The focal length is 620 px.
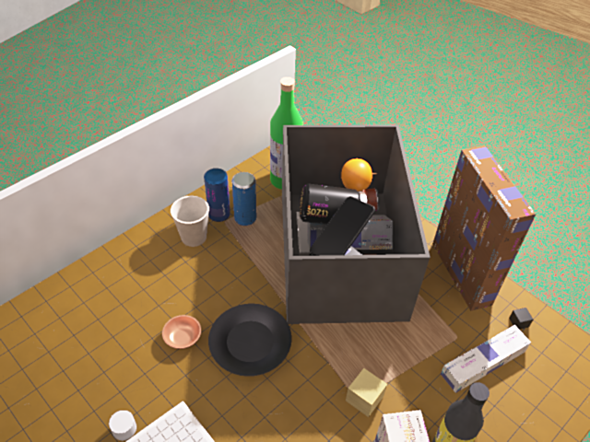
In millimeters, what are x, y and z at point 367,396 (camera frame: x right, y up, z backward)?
(133, -322, -1133)

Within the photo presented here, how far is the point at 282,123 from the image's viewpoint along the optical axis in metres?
1.408

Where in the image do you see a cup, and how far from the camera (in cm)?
(191, 214), 143.1 cm

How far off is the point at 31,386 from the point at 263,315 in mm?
467

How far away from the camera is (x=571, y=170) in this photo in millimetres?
2590

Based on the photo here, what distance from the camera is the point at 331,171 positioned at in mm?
1484

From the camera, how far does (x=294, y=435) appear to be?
1.136 metres

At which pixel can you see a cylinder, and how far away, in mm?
(123, 424), 1106 mm

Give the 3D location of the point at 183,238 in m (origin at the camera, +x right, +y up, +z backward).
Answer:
(-0.253, -0.041, -1.407)

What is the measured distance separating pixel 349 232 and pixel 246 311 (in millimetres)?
281

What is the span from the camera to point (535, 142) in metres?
2.705

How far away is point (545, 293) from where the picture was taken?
7.106 ft

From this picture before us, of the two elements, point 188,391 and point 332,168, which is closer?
point 188,391

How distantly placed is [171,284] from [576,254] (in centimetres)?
161.3

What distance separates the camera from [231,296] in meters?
1.335

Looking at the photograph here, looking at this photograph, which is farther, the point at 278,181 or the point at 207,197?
the point at 278,181

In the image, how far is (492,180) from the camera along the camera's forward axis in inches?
46.24

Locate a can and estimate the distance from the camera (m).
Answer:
(244,198), 1.394 m

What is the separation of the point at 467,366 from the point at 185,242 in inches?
26.28

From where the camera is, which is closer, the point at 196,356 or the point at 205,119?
the point at 196,356
